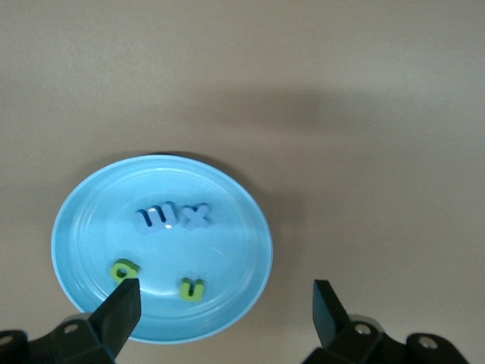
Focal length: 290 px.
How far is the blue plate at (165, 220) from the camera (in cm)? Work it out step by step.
True size ≈ 19.6 cm
Edge pixels: (69, 196), (256, 299)
Apparent size = √((256 - 69)² + (299 - 196)²) = 213 px
Distance from the camera = focal length · true size / apparent size = 290 · 19.6 / 213 = 26.7 cm
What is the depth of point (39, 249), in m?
0.284
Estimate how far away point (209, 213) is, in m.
0.285
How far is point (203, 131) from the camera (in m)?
0.264
